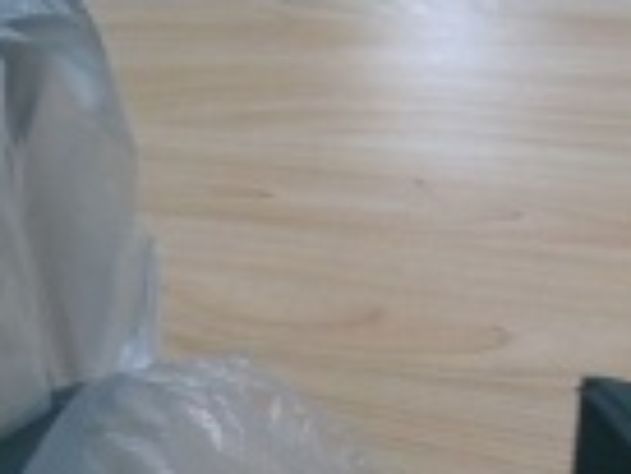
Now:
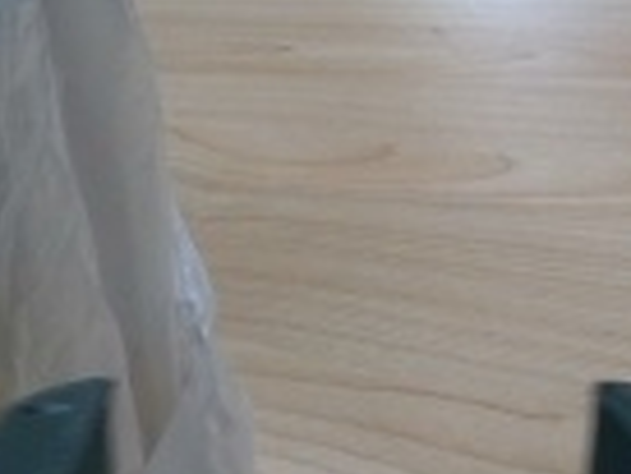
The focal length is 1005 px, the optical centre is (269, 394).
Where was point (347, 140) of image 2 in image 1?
[334, 301]
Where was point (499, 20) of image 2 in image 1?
[485, 175]
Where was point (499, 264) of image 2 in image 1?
[501, 452]
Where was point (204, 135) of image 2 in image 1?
[184, 287]
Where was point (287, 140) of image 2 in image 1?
[272, 297]
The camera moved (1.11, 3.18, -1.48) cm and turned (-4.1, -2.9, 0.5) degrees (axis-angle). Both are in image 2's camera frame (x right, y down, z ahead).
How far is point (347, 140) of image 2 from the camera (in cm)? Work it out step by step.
Match in image 1: (334, 301)
Lens distortion: small
Without the rotation = (334, 301) rotated by (4.1, 2.9, -0.5) degrees = (385, 226)
Parallax in y = 226 - 140 = 86 px
Pixels from centre = 226 - 394 = -168 px
Depth = (focal length * move down - pixels from centre * move ahead) / parallax = (1005 * 3.18 - (-168) * (-1.48)) / 86 = (3195.9 - 248.64) / 86 = 2947.26 / 86 = 34.3 cm
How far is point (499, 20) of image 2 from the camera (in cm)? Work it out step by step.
Match in image 1: (485, 175)
Lens distortion: small
Without the rotation = (485, 175) rotated by (4.1, 2.9, -0.5) degrees = (541, 93)
Parallax in y = 93 - 20 = 73 px
Pixels from centre = 93 - 394 = -301 px
Depth = (focal length * move down - pixels from centre * move ahead) / parallax = (1005 * 3.18 - (-301) * (-1.48)) / 73 = (3195.9 - 445.48) / 73 = 2750.42 / 73 = 37.7 cm
